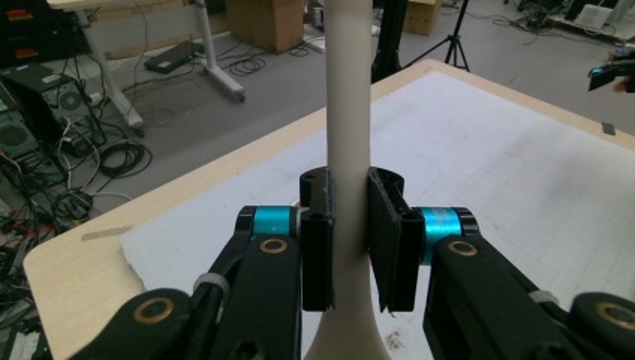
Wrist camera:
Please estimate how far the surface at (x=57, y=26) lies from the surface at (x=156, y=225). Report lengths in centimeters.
Just about 234.6 cm.
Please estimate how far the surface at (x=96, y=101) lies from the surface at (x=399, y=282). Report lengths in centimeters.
Just about 213.4 cm.
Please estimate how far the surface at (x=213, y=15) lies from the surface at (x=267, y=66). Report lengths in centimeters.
Just about 73.1 cm.
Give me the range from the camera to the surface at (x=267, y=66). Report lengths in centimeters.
Estimated at 221.2 cm.
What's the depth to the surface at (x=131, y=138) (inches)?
Close to 63.3 in.
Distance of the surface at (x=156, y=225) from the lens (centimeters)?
Looks like 44.8 cm.
